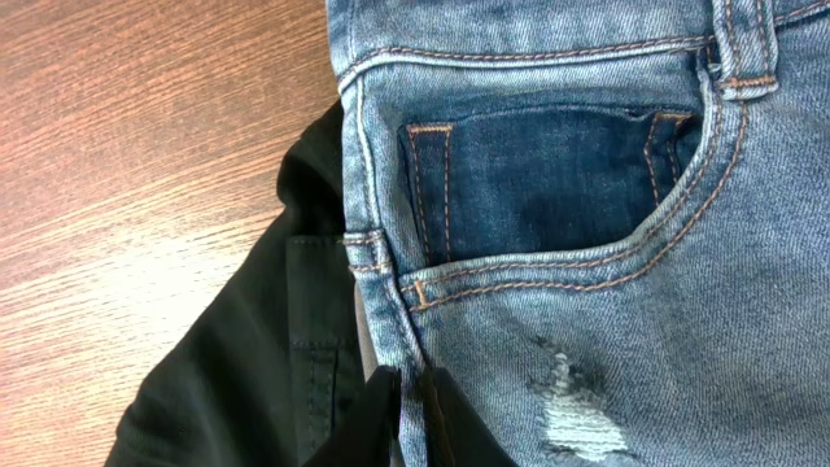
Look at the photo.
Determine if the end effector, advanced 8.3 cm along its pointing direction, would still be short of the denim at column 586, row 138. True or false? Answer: false
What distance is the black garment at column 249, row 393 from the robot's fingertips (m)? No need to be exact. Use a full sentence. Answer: The black garment at column 249, row 393 sits 0.09 m from the gripper's fingertips.
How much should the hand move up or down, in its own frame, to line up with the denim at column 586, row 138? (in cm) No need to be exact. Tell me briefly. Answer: Shift 5 cm up.
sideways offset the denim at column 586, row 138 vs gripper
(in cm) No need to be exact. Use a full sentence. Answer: The left-right offset of the denim at column 586, row 138 with respect to the end effector is 5 cm right.
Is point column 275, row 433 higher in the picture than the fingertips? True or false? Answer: False.
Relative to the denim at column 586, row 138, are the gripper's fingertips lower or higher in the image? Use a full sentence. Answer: The gripper's fingertips are lower in the image.
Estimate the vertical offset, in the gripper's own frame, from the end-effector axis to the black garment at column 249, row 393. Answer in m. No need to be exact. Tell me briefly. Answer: The gripper should go 0.05 m down.
